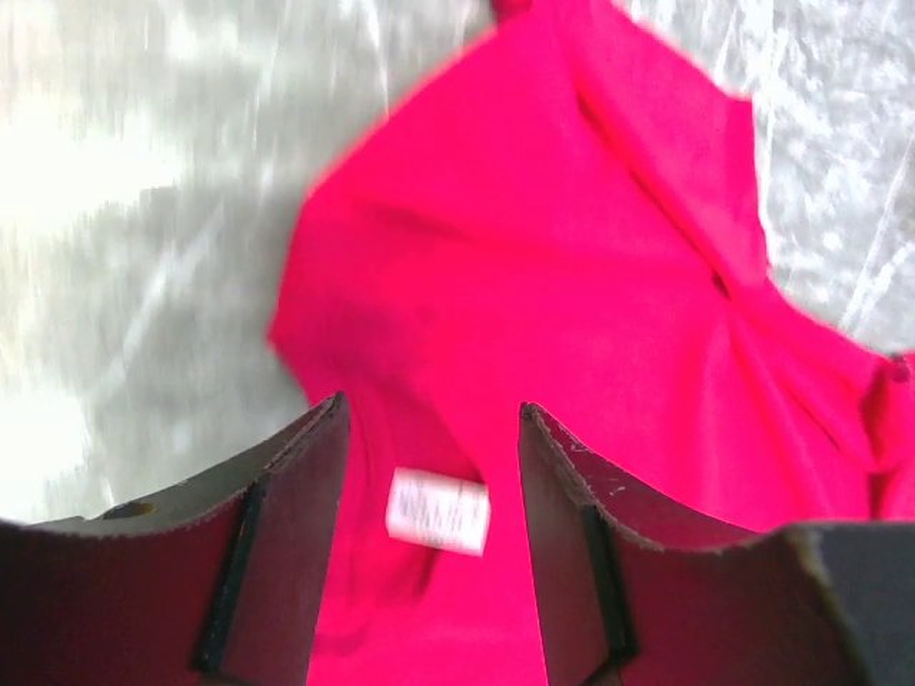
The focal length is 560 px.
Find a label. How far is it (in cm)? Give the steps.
Pixel: (439, 513)
Edge pixels: (387, 500), (488, 522)
Apparent size = √((488 - 387)² + (522 - 500)²) = 103 px
Actual size ≈ 4.5 cm
Depth = focal length · actual size / apparent size = 560 · 4.5 / 103 = 24.5 cm
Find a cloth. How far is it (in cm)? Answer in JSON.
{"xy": [574, 286], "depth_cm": 26.2}
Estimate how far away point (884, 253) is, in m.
0.392
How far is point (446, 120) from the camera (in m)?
0.206
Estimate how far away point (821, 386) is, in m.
0.370
